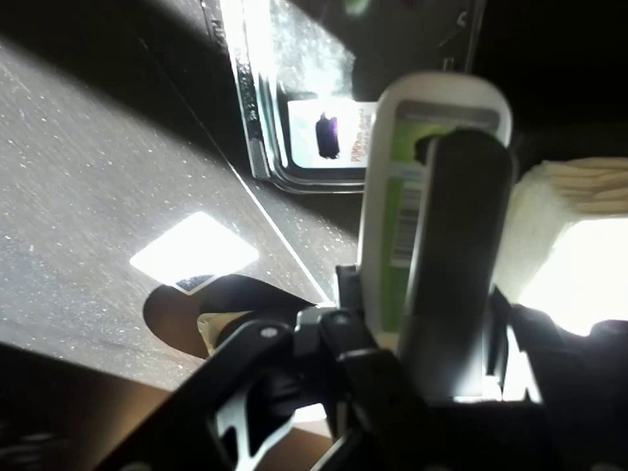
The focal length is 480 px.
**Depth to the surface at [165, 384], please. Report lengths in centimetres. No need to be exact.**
roughly 58cm

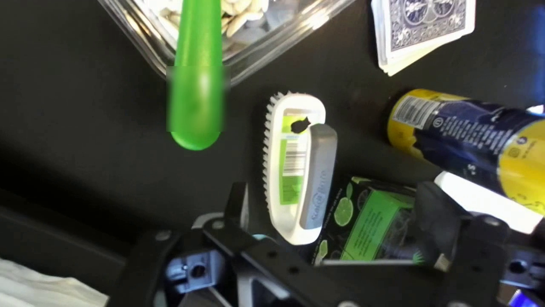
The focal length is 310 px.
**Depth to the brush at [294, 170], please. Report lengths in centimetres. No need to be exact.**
roughly 22cm

